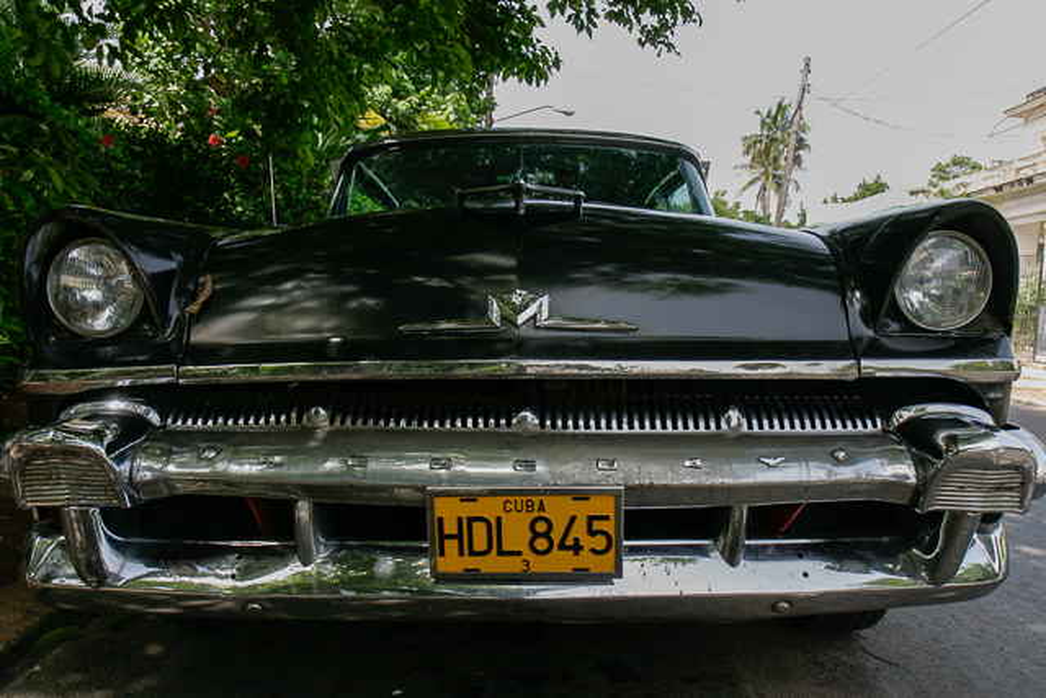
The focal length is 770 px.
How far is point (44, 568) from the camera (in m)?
1.363
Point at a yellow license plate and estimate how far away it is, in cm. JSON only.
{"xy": [525, 533], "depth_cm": 129.5}
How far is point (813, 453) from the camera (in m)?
1.350
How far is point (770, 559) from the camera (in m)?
1.350
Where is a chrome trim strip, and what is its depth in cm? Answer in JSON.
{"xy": [492, 366], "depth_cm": 137.9}
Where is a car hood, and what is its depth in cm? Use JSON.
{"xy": [494, 260], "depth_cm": 147.4}
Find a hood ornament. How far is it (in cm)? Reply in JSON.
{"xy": [517, 317], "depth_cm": 140.3}
